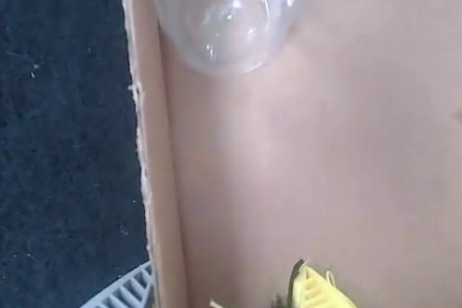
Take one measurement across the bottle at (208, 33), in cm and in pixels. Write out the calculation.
Physical size ≈ 4.2 cm
Endpoints: (165, 33), (286, 33)
Size in pixels = 286 - 165 = 121 px
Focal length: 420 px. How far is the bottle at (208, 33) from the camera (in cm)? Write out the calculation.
Depth = focal length * physical size / size in pixels = 420 * 4.2 / 121 = 14.6 cm
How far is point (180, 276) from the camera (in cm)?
13.3
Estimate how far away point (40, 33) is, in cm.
14.4
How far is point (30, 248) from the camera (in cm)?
14.6
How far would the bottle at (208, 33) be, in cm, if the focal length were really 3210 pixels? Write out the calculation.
Depth = focal length * physical size / size in pixels = 3210 * 4.2 / 121 = 111.4 cm
